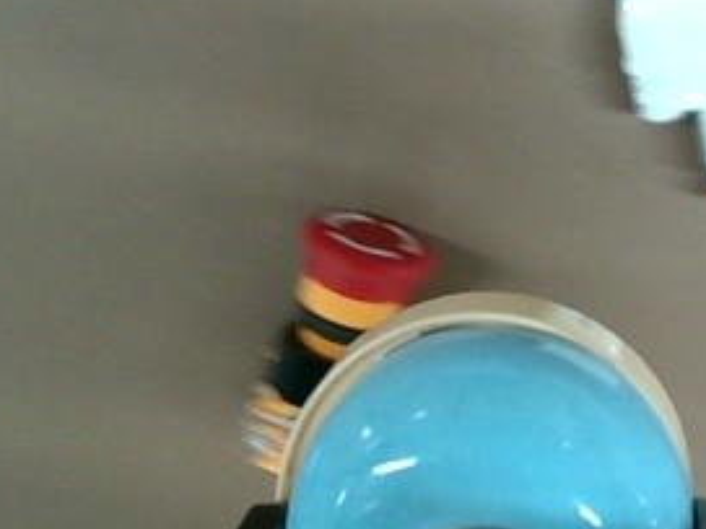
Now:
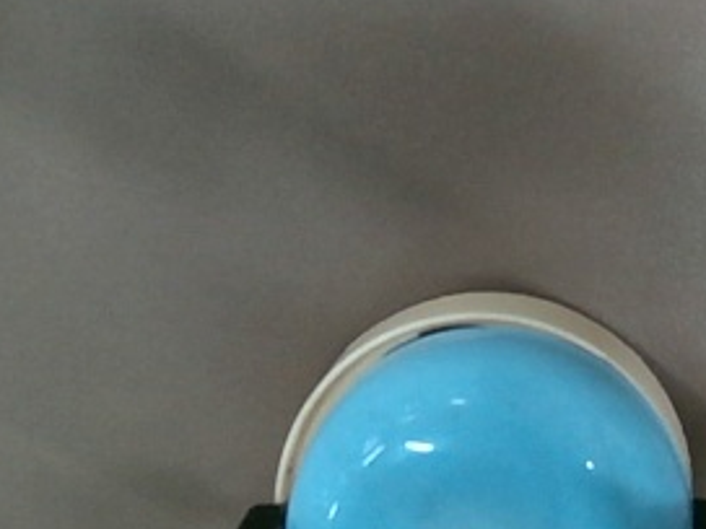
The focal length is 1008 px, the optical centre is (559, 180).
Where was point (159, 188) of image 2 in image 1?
out of view
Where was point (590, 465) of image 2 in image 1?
moved
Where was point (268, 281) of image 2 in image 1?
out of view
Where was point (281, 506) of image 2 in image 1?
on the gripper
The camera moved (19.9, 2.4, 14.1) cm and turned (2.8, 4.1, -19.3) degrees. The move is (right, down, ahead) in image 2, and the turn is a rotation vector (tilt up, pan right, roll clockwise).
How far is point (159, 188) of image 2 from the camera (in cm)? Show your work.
Match in image 1: out of view, so can't triangulate
Estimated depth ~ 16.3 cm
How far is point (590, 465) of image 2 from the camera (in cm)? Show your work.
Match in image 1: it moved, so can't triangulate
Estimated depth ~ 13.1 cm
